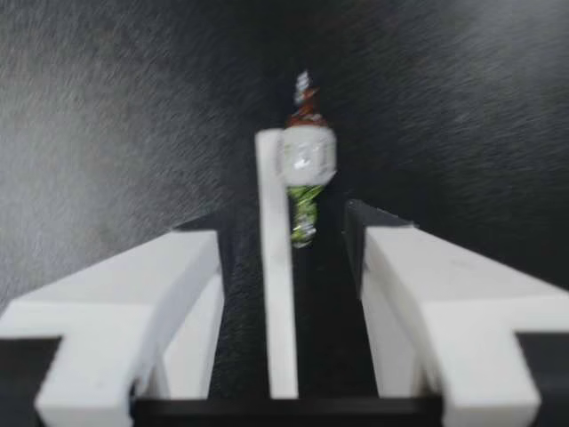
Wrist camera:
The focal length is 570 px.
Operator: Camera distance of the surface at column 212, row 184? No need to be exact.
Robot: The surface at column 212, row 184 has a depth from the camera of 9in.
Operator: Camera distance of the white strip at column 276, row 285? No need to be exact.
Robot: The white strip at column 276, row 285 has a depth from the camera of 8in.
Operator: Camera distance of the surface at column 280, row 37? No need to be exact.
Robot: The surface at column 280, row 37 has a depth from the camera of 9in.
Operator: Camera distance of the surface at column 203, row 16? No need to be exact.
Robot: The surface at column 203, row 16 has a depth from the camera of 9in.
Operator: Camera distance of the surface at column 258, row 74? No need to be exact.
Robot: The surface at column 258, row 74 has a depth from the camera of 9in.
